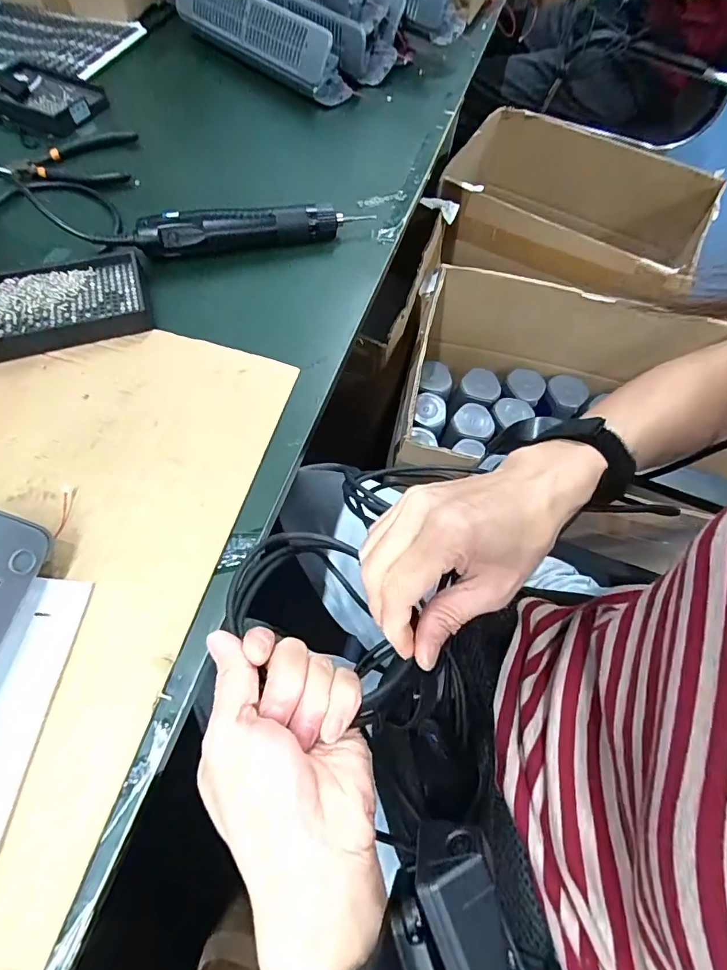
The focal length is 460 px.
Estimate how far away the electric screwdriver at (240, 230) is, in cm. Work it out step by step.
Opposite edges: (131, 236), (374, 220)
Actual size across the line of sight ≈ 25.3 cm
Size in the image = √((374 - 131)² + (236 - 220)²) = 244 px
Distance from the camera = focal length × actual size / size in the image = 460 × 25.3 / 244 = 47.7 cm
